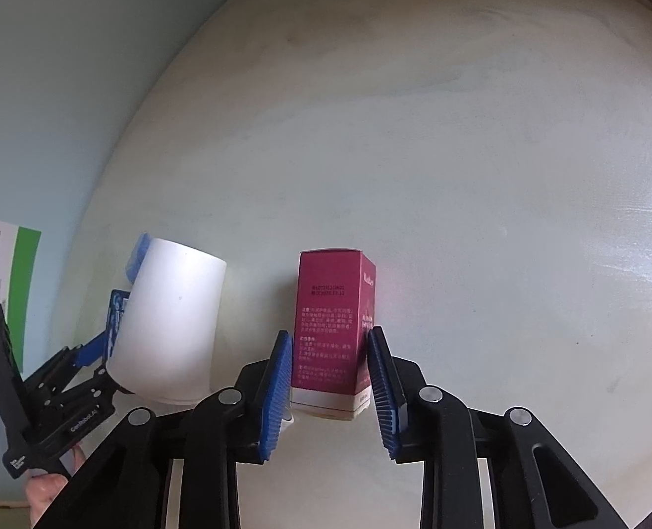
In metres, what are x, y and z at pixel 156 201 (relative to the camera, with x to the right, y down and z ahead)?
(-0.167, -0.063, 0.262)

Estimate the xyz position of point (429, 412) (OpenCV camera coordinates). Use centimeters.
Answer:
(2.7, 3.9, 7.0)

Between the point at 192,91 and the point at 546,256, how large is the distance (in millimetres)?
352

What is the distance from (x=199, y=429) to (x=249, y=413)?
0.02 metres

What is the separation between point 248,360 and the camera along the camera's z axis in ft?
0.58

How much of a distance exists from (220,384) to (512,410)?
17.7 cm

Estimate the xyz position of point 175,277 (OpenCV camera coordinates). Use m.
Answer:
(-0.078, 0.007, 0.143)

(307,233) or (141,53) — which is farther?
(141,53)

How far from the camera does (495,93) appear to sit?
0.13 meters

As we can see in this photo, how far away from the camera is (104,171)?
1.256 ft

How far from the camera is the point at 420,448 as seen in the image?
64mm

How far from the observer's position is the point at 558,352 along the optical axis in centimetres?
10.1

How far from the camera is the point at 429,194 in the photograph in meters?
0.14

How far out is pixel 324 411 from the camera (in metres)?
0.11

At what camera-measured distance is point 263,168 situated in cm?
19.6

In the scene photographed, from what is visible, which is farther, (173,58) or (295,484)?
(173,58)

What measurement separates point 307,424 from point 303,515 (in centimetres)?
7.0

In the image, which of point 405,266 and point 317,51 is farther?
point 317,51

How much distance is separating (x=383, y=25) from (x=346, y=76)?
5.8 centimetres

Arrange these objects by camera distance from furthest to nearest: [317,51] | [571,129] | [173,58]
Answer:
[173,58]
[317,51]
[571,129]

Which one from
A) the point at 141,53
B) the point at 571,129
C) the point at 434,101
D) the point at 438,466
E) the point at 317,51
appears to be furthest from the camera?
the point at 141,53

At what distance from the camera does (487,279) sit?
0.400ft

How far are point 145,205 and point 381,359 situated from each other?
0.944 ft
